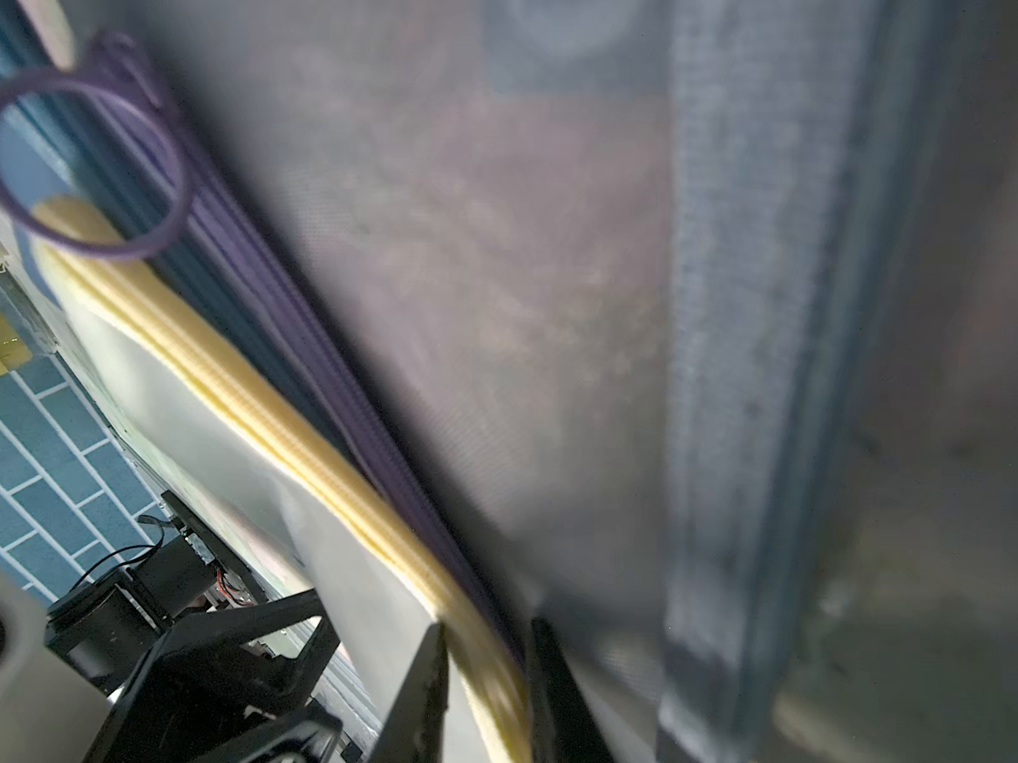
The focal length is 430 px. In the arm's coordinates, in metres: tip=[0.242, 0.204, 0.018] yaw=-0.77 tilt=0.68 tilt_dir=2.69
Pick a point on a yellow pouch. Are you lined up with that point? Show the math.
Yellow pouch: at (122, 292)
Where the gripper would land if it went straight down: (479, 639)
Error right in the image ≈ -0.053 m
Error up in the image ≈ 0.070 m
Image right, in the arm's axes = (cos(yaw), sin(yaw)) = (cos(-0.77), sin(-0.77)) = (0.718, -0.696)
Image up, in the arm's axes = (-sin(yaw), cos(yaw)) = (0.696, 0.718)
Move = error right × image right + error up × image up = -0.053 × (0.718, -0.696) + 0.070 × (0.696, 0.718) = (0.011, 0.087) m
Target = tip + move = (0.242, 0.204) + (0.011, 0.087) = (0.253, 0.291) m
Length of the move = √(0.011² + 0.087²) = 0.088 m
Lined up (within 0.02 m)? 0.088 ≥ 0.02, so no
